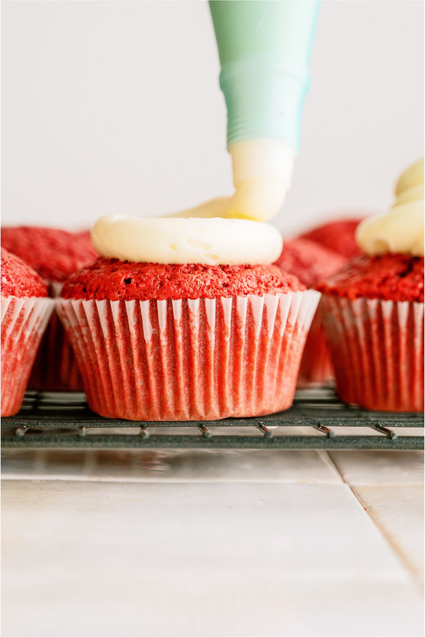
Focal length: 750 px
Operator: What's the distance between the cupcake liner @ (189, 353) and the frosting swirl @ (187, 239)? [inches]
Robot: Roughly 1.2 inches in a straight line.
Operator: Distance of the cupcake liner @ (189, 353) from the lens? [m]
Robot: 0.202 metres from the camera.
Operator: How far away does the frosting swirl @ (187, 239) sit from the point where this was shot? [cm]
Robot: Its depth is about 19.4 centimetres.
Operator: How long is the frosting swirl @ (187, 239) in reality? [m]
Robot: I make the frosting swirl @ (187, 239) about 0.050 metres.
